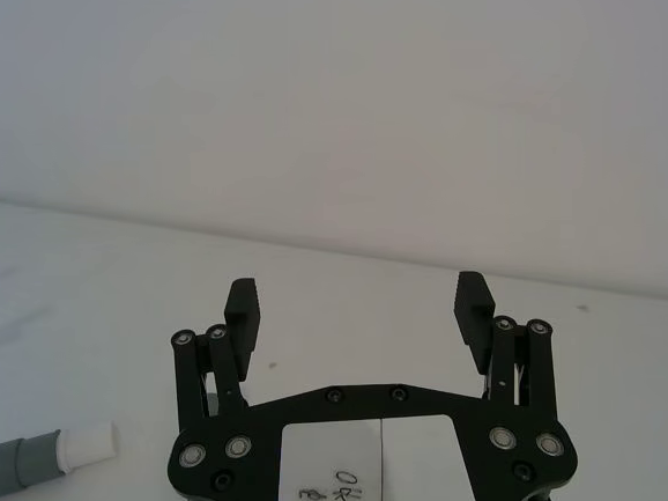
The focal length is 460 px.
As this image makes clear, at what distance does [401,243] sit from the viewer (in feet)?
1.47

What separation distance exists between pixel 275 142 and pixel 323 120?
50mm

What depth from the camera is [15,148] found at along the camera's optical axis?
45.7 cm

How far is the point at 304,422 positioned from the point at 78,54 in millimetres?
412

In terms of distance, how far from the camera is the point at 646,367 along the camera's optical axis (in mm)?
336

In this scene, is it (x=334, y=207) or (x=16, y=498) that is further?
(x=334, y=207)

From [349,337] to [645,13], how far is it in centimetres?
31.1

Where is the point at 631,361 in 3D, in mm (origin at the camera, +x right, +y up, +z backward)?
(227, -84, -340)

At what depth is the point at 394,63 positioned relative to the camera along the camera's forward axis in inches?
13.95

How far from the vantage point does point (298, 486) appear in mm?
96

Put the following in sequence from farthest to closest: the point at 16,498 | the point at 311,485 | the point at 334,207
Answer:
the point at 334,207, the point at 16,498, the point at 311,485

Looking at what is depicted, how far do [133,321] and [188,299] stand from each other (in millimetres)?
44

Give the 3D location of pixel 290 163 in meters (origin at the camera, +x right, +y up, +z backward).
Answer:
(-0.040, 0.081, -0.425)

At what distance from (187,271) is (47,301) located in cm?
10.9

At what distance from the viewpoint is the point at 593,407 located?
0.998 feet

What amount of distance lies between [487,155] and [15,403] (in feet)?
1.27

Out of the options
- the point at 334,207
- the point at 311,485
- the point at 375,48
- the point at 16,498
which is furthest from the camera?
the point at 334,207

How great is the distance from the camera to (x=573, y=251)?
42.5 cm

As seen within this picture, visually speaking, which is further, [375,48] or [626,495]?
[375,48]

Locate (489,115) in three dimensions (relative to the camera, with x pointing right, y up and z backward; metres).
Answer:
(0.127, 0.110, -0.365)

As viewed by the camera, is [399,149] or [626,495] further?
[399,149]

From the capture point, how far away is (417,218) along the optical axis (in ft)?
1.41

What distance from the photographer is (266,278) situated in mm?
400
